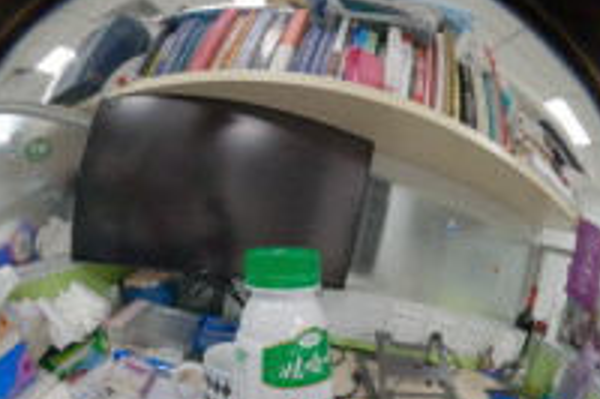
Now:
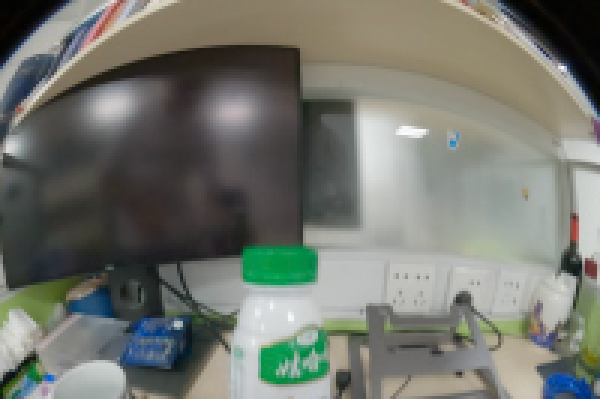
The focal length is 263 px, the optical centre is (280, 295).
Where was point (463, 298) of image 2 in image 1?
[436, 336]
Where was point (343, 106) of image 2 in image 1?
[382, 186]
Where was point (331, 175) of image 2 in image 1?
[365, 238]
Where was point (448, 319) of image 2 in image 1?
[425, 348]
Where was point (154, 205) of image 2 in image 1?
[253, 235]
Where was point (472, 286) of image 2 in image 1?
[443, 329]
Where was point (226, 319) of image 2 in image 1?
hidden
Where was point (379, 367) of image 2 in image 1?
[384, 370]
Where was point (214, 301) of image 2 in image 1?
hidden
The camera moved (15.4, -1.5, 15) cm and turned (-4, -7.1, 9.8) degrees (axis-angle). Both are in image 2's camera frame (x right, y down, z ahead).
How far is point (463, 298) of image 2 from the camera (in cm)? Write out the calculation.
In image 1: (436, 336)
Lens distortion: too large to triangulate
Depth ≈ 37.0 cm
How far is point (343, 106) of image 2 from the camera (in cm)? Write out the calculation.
In image 1: (382, 186)
Lens distortion: too large to triangulate
Depth ≈ 33.4 cm
